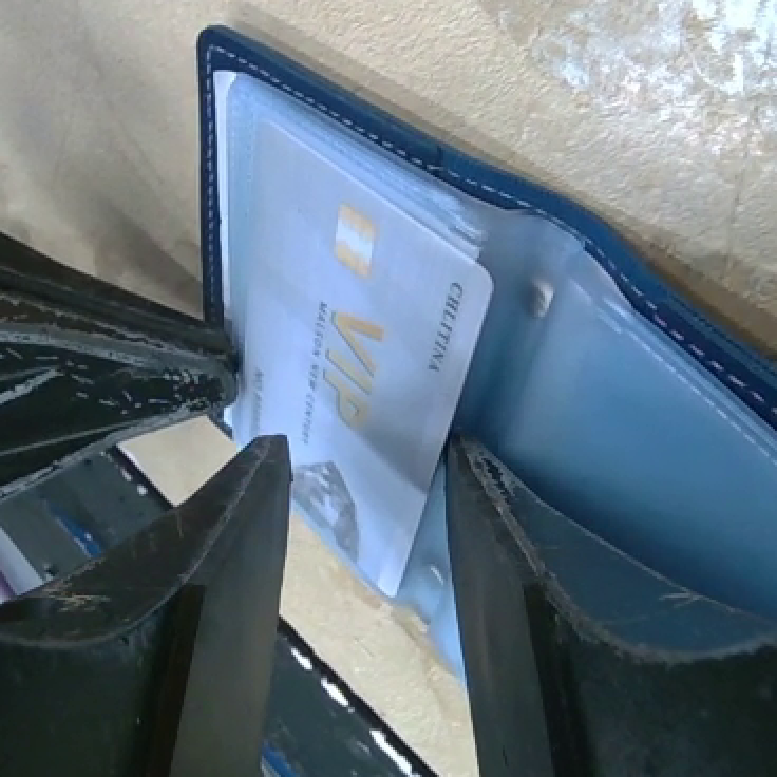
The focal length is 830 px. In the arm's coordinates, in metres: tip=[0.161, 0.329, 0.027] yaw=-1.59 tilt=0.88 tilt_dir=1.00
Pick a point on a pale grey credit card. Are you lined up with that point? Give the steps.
Pale grey credit card: at (366, 309)
Where the gripper would land if lowered straight down: (390, 440)
Offset right in the picture ≈ -0.004 m
Offset up in the picture ≈ 0.026 m
Picture right, in the arm's axes = (cos(yaw), sin(yaw)) = (cos(-1.59), sin(-1.59)) = (-0.019, -1.000)
Picture up, in the arm's axes = (-sin(yaw), cos(yaw)) = (1.000, -0.019)
Move = offset right × picture right + offset up × picture up = -0.004 × (-0.019, -1.000) + 0.026 × (1.000, -0.019) = (0.026, 0.004) m
New position = tip + move = (0.161, 0.329) + (0.026, 0.004) = (0.187, 0.333) m
Distance to move = √(0.026² + 0.004²) = 0.026 m
Lined up (within 0.02 m)? 0.026 ≥ 0.02, so no
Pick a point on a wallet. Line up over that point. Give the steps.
Wallet: at (708, 484)
Where the gripper would land if lowered straight down: (390, 440)
Offset right in the picture ≈ 0.057 m
Offset up in the picture ≈ 0.016 m (measured in the arm's xy plane; from this camera angle, the point appears below the landing spot)
Picture right, in the arm's axes = (cos(yaw), sin(yaw)) = (cos(-1.59), sin(-1.59)) = (-0.019, -1.000)
Picture up, in the arm's axes = (-sin(yaw), cos(yaw)) = (1.000, -0.019)
Move = offset right × picture right + offset up × picture up = 0.057 × (-0.019, -1.000) + 0.016 × (1.000, -0.019) = (0.015, -0.057) m
New position = tip + move = (0.161, 0.329) + (0.015, -0.057) = (0.176, 0.272) m
Distance to move = √(0.015² + (-0.057)²) = 0.059 m
Lined up before moving (within 0.02 m)? 0.059 ≥ 0.02, so no
